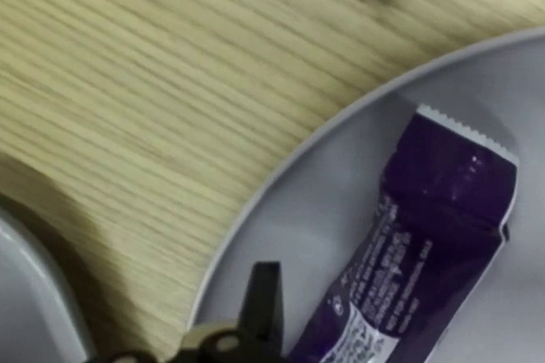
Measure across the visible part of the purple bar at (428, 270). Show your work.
Real size ≈ 3.3 cm
Opposite edges: (365, 238), (470, 292)
Size in pixels = √((470 - 365)² + (292 - 238)²) = 118 px
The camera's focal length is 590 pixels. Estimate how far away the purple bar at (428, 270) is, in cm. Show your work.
Distance = focal length × real size / size in pixels = 590 × 3.3 / 118 = 16.5 cm
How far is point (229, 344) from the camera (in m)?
0.112
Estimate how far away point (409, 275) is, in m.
0.153
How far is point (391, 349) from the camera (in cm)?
15.9
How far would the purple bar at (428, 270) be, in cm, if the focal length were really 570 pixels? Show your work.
Distance = focal length × real size / size in pixels = 570 × 3.3 / 118 = 15.9 cm
